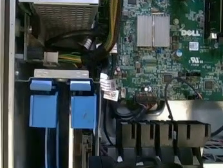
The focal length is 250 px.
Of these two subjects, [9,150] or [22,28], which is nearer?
[9,150]

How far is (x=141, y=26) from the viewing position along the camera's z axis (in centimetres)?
34.8

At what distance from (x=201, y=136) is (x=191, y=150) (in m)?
0.019

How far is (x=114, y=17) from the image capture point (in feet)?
0.892

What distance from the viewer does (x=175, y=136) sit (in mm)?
289

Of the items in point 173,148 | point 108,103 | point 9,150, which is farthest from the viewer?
point 108,103

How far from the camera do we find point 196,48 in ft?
1.211

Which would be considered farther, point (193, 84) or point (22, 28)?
point (193, 84)

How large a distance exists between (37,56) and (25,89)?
0.030 meters

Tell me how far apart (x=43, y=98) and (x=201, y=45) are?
0.255 meters

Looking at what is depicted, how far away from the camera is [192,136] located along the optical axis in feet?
0.947

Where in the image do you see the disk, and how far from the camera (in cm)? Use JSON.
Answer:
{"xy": [83, 110], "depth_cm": 20.7}

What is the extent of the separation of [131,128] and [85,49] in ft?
0.425

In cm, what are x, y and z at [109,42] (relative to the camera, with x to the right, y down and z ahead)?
(-0.3, -4.5, 27.5)

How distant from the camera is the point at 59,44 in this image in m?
0.310

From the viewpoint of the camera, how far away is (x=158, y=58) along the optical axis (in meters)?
0.361

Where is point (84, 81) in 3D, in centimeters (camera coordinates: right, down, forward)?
(-2.3, -0.2, 21.0)

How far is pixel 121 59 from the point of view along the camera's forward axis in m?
0.353
